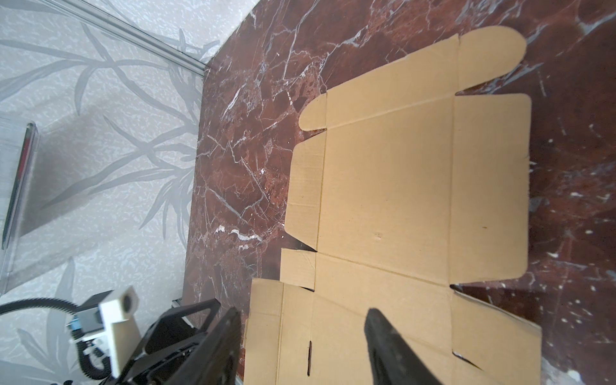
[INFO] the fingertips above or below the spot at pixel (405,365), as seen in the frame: Above.
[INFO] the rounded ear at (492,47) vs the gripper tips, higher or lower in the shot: Higher.
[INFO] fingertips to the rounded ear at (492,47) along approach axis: 0.142 m.
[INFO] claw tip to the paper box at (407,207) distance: 0.159 m.
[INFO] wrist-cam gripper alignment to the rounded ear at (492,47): Right by 0.157 m, up by 0.108 m.
